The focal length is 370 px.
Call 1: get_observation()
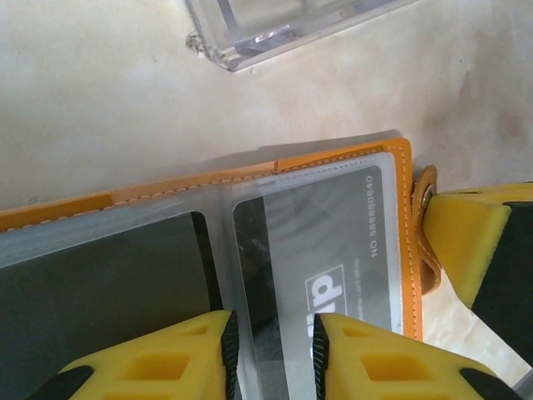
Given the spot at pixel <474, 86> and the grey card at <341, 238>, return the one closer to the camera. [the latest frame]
Should be the grey card at <341, 238>.
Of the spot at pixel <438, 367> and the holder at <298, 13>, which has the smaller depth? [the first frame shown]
Looks like the spot at pixel <438, 367>.
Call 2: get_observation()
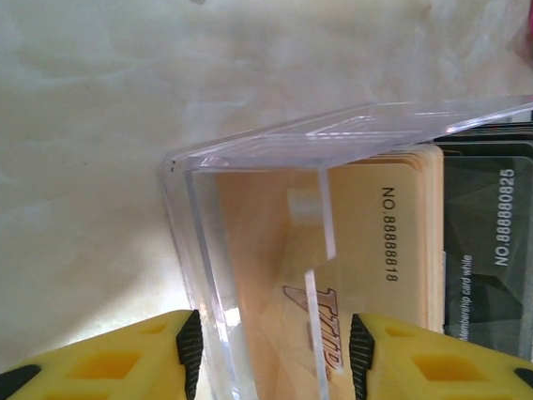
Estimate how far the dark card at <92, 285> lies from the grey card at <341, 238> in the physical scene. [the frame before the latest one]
They're about 0.067 metres apart.
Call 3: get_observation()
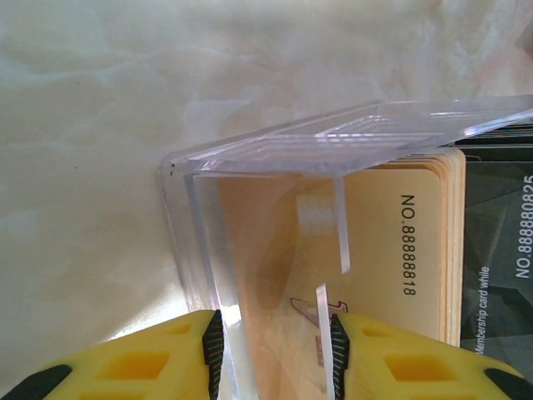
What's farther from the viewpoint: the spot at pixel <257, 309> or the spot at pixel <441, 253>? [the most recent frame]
The spot at pixel <257, 309> is farther.
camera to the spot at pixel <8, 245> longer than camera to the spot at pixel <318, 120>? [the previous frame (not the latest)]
No
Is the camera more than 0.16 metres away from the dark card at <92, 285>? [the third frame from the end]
No
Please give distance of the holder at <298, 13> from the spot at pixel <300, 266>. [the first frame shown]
Roughly 0.072 metres in a straight line.
